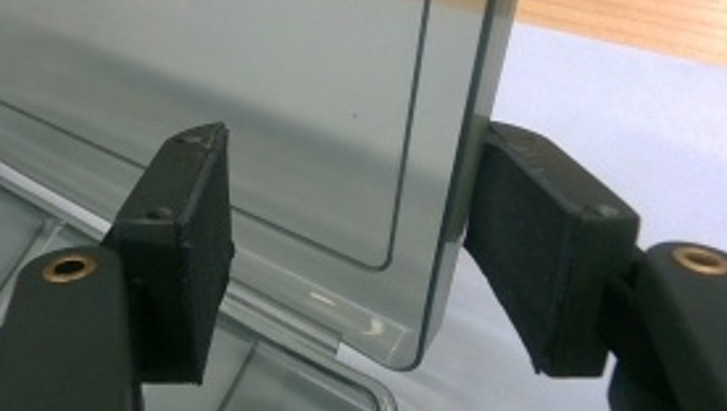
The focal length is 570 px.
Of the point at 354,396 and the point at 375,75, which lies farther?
the point at 354,396

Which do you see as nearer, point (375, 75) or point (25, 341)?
point (25, 341)

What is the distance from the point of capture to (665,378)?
0.071 metres

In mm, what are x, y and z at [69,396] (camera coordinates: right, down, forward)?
(-28, 18, 52)

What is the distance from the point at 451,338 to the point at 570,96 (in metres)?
0.083

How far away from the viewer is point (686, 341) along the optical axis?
64 millimetres

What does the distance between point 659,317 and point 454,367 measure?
0.091 m

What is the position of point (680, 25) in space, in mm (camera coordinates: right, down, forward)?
(110, -63, 208)

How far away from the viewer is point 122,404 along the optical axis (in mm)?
52

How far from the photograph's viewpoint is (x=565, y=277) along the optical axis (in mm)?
79

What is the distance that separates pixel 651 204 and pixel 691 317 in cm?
10.6

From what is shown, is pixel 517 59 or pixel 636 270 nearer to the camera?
pixel 636 270

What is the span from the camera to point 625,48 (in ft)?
0.604

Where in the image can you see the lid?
[188, 35]

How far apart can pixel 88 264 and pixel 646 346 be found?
7.1cm

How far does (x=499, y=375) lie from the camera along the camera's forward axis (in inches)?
6.04

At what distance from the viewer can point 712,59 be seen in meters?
0.201

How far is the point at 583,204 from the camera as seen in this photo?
3.05 inches
